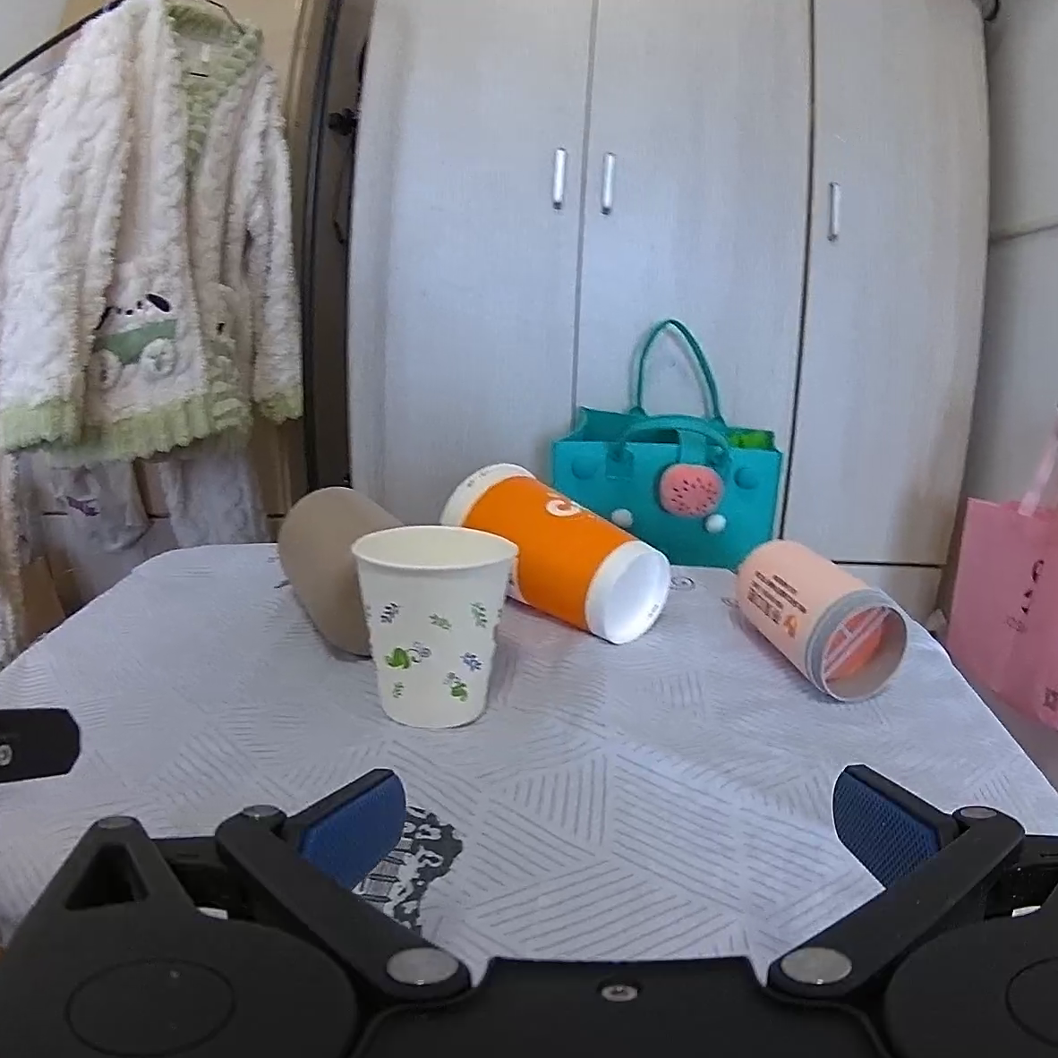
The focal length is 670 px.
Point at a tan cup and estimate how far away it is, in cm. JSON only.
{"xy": [323, 567], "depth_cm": 32.9}
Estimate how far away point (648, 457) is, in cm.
81.6
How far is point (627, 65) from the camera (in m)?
0.751
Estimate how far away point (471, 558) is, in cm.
32.1
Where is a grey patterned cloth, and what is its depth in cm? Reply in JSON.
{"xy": [696, 759], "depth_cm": 29.4}
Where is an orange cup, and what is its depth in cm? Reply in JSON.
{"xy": [563, 562], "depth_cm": 37.9}
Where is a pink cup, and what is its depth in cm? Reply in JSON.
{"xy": [819, 613], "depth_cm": 33.5}
